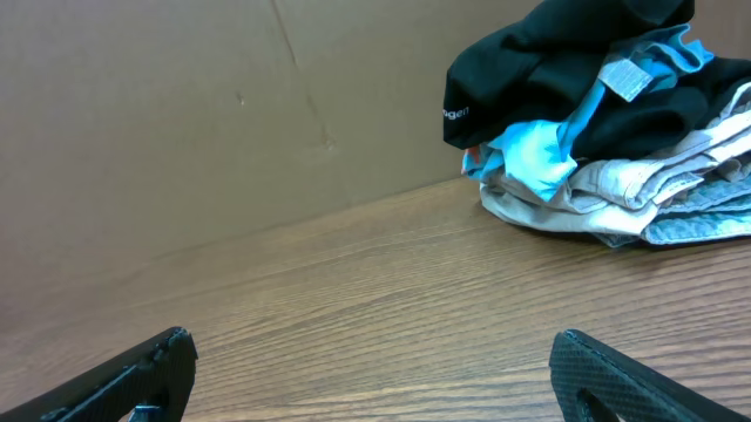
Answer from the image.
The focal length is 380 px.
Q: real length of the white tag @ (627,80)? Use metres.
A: 0.041 m end to end.
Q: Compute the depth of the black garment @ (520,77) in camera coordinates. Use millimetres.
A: About 355 mm.
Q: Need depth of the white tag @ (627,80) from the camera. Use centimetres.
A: That's 34.8 cm.
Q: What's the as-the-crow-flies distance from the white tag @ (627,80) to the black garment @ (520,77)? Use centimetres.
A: About 9.7 cm.
